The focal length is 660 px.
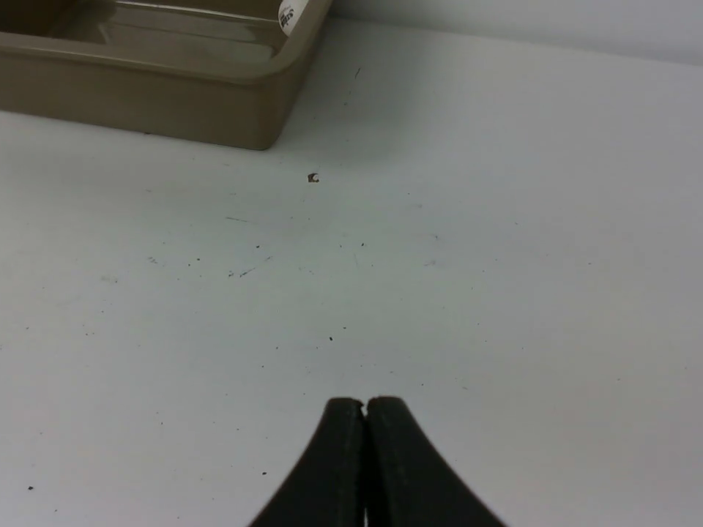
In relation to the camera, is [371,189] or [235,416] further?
[371,189]

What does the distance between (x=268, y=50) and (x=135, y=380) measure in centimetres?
33.6

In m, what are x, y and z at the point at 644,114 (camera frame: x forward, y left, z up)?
(0.532, -0.231, 0.118)

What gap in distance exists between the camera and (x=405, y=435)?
0.099m

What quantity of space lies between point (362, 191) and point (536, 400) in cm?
19.3

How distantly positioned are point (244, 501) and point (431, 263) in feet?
0.622

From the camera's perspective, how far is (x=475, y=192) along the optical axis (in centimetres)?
47.8

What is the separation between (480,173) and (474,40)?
174 mm

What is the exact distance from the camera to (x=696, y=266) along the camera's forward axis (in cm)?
43.3

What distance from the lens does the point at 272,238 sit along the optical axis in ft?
1.484

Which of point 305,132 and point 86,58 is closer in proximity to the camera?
point 86,58

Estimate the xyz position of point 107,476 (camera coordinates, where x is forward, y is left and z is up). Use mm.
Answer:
(347, 128, -112)

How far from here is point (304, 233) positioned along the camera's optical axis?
17.91 inches

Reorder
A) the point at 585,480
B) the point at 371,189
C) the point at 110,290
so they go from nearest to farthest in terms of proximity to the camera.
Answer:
the point at 585,480 < the point at 110,290 < the point at 371,189

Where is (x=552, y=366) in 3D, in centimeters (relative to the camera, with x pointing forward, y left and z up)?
(38.7, -11.7, -6.0)

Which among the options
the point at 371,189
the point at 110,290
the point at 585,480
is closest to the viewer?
the point at 585,480

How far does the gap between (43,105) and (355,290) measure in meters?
0.288

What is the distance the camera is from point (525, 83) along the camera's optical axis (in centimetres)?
55.9

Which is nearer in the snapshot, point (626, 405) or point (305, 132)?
point (626, 405)

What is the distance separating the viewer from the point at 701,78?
562 mm

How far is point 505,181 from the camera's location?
0.485 m

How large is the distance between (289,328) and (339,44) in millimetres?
307

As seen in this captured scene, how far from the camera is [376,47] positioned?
59.6cm
